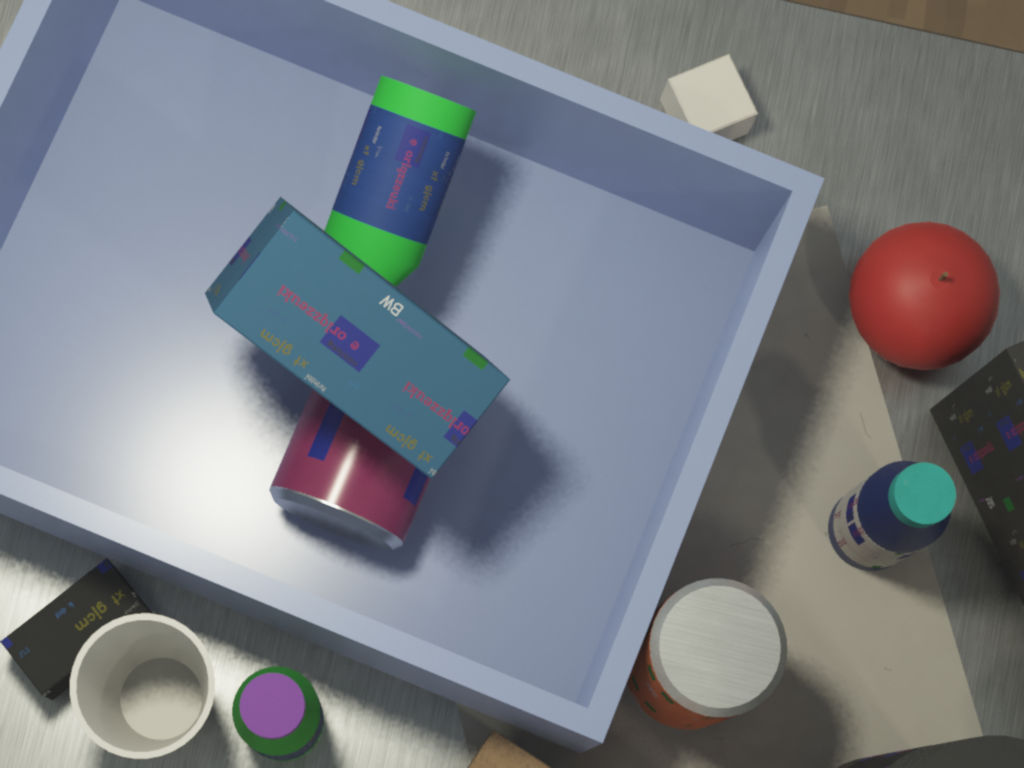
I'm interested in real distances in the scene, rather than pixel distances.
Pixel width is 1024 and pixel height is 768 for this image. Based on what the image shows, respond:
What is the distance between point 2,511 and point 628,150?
0.37 meters

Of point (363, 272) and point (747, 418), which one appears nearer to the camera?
point (363, 272)

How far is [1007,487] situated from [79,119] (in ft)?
1.74

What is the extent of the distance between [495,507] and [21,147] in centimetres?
31.0

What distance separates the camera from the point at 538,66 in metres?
1.13

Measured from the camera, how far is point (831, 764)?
118.8cm

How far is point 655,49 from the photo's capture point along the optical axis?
1262 millimetres

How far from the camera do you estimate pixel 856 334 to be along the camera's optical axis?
4.055 ft

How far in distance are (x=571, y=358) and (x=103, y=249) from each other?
258 mm

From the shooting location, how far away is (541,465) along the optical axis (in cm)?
120.8

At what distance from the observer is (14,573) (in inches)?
46.61

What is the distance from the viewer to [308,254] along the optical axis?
1039mm

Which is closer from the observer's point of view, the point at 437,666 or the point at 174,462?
the point at 437,666

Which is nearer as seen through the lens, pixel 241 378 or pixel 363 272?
pixel 363 272

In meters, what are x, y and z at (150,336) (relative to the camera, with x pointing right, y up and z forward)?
(-0.193, 0.025, 1.210)

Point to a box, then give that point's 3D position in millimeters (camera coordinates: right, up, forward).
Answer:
(70, 627), at (-222, -122, 1139)

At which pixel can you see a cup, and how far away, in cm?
[142,686], 117.2 cm

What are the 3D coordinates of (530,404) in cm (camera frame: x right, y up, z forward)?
(1.0, -1.1, 121.5)

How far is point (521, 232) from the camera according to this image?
1233 millimetres
